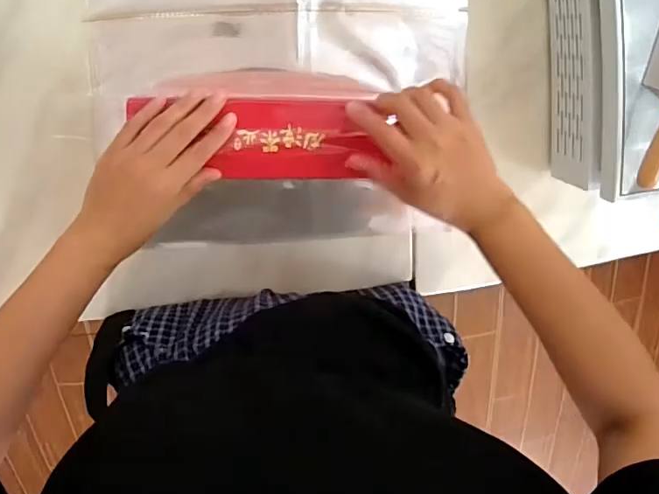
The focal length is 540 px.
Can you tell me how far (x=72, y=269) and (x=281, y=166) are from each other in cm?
18.7

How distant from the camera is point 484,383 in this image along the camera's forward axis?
1.620 meters

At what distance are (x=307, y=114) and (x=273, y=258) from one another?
0.610 ft

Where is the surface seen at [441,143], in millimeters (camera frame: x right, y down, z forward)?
(84, -77, 391)

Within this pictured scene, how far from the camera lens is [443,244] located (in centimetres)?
62.6

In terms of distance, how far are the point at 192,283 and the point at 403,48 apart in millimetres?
340

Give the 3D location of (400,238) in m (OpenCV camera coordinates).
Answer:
(0.081, -0.010, 0.618)

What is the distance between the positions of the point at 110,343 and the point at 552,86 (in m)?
0.556

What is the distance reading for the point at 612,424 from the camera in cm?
33.8

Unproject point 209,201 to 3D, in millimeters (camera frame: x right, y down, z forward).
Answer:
(-140, -53, 617)

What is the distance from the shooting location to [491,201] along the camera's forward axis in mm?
395

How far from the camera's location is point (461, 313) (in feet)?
5.288

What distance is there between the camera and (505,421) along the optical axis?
159.7 centimetres

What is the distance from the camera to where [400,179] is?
0.415 meters

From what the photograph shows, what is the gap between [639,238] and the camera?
2.293ft

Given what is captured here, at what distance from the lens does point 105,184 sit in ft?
1.265

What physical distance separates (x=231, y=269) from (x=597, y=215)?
46.6 centimetres
